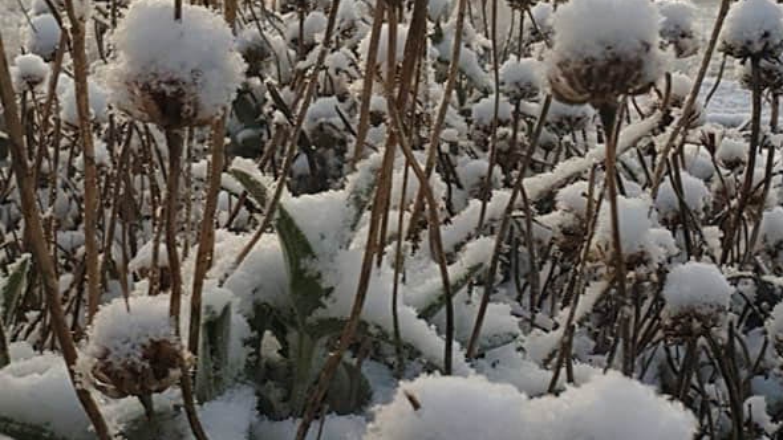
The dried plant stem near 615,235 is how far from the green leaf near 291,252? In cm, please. roughly 25.7 cm
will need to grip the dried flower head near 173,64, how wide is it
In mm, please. It measures about 61 mm.
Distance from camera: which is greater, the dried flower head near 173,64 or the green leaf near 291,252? I'd go with the green leaf.
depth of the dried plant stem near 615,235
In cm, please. I'd say 90.0 cm.
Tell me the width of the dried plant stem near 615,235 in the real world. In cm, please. Approximately 0.5 cm.
